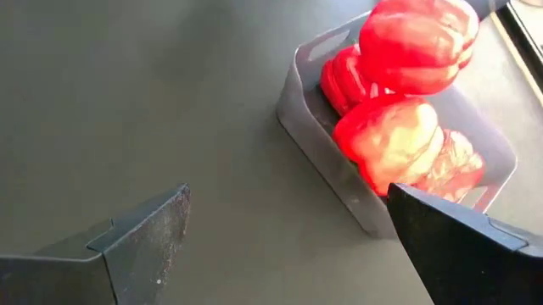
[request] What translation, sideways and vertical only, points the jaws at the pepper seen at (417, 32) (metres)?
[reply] To center the pepper seen at (417, 32) on the tool axis, the gripper moves 0.094 m to the right and 0.067 m up.
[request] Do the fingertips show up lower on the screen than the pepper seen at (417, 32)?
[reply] Yes.
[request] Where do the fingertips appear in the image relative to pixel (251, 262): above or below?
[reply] The fingertips appear above pixel (251, 262) in the image.
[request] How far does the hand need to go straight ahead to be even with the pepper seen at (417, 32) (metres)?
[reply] To be level with the pepper seen at (417, 32), the gripper must still advance 0.119 m.
